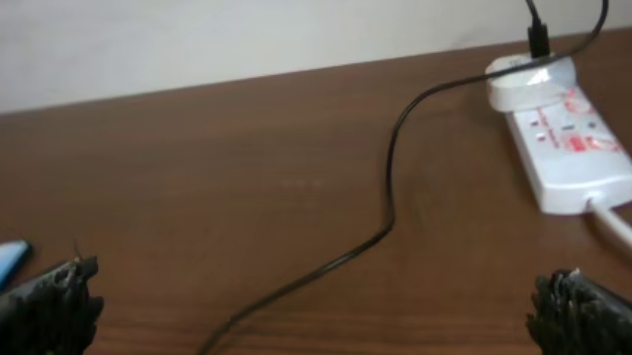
Width across the white adapter seen at <582, 173>, please. Answer in inches. Roughly is fine. Return JSON.
=> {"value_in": 3}
